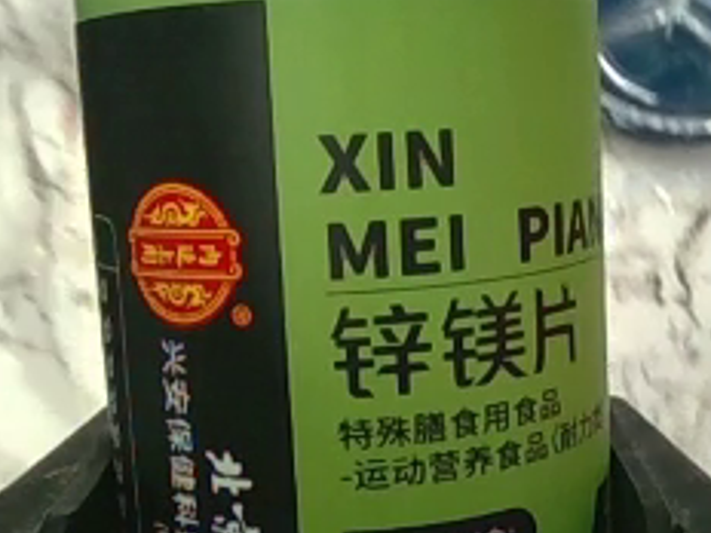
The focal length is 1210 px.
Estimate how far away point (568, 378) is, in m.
0.11
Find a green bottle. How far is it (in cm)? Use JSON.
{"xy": [341, 26], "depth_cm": 9.2}
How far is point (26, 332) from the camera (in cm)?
30.1
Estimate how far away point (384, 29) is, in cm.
9.3
